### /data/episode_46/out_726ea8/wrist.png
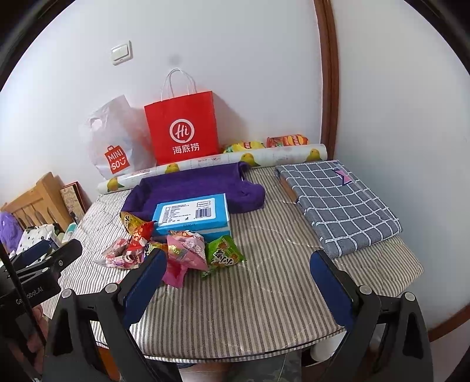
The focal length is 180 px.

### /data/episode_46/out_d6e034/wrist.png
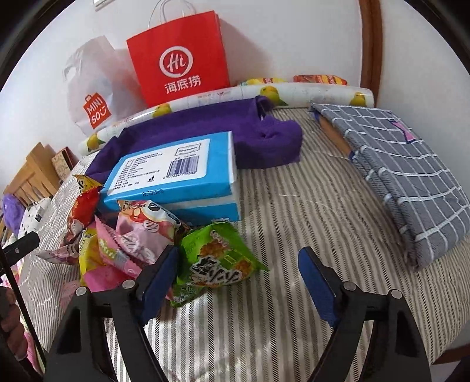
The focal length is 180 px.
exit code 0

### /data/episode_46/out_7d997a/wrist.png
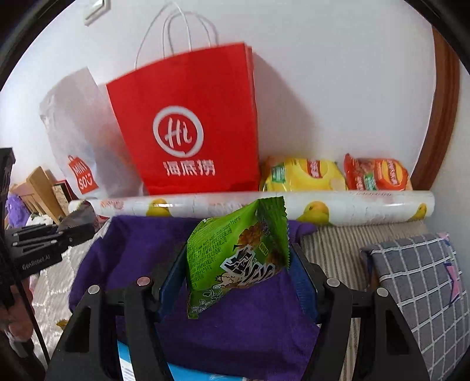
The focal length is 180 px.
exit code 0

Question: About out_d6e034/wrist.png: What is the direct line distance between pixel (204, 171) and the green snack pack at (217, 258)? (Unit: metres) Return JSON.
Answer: {"value_m": 0.074}

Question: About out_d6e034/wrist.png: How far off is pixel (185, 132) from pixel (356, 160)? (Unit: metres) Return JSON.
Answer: {"value_m": 0.314}

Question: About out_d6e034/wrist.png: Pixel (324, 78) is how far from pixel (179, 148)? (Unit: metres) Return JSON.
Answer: {"value_m": 0.480}

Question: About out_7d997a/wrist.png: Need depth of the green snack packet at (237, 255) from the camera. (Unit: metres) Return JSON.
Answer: {"value_m": 0.085}

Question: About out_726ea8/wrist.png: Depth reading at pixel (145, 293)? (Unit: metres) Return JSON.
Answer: {"value_m": 0.077}

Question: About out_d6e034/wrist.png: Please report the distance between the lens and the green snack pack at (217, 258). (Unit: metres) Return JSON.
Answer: {"value_m": 0.114}

